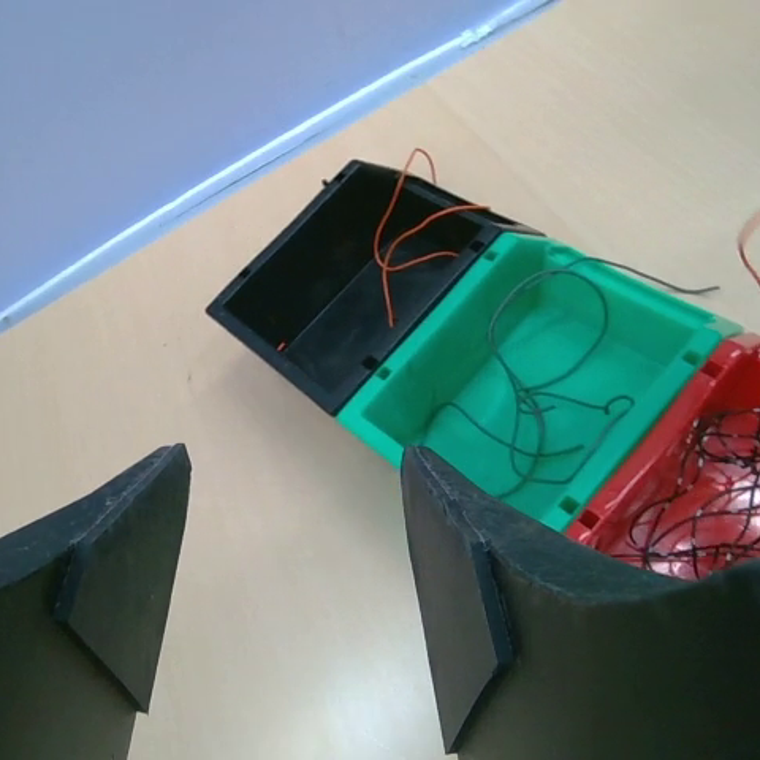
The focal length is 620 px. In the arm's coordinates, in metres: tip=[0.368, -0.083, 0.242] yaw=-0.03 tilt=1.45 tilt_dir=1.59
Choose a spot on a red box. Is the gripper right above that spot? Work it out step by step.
Red box: pixel (733, 372)
Where the gripper would land: (444, 627)
Error right in the image ≈ 0.151 m
Error up in the image ≈ 0.088 m
Image right, in the arm's axes = (cos(yaw), sin(yaw)) = (cos(-0.03), sin(-0.03)) = (1.000, -0.030)
Image up, in the arm's axes = (-sin(yaw), cos(yaw)) = (0.030, 1.000)
Move = error right * image right + error up * image up = 0.151 * (1.000, -0.030) + 0.088 * (0.030, 1.000) = (0.154, 0.083) m
Target = tip + move = (0.368, -0.083) + (0.154, 0.083) = (0.522, 0.000) m
Length of the move = sqrt(0.154^2 + 0.083^2) = 0.175 m
Lined up (within 0.02 m)? 0.175 >= 0.02, so no
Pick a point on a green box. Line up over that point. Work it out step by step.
Green box: pixel (630, 303)
Where the gripper would land: (444, 627)
Error right in the image ≈ 0.126 m
Error up in the image ≈ 0.151 m
Image right, in the arm's axes = (cos(yaw), sin(yaw)) = (cos(-0.03), sin(-0.03)) = (1.000, -0.030)
Image up, in the arm's axes = (-sin(yaw), cos(yaw)) = (0.030, 1.000)
Move = error right * image right + error up * image up = 0.126 * (1.000, -0.030) + 0.151 * (0.030, 1.000) = (0.131, 0.147) m
Target = tip + move = (0.368, -0.083) + (0.131, 0.147) = (0.499, 0.064) m
Length of the move = sqrt(0.131^2 + 0.147^2) = 0.197 m
Lined up before moving (within 0.02 m)? 0.197 >= 0.02, so no
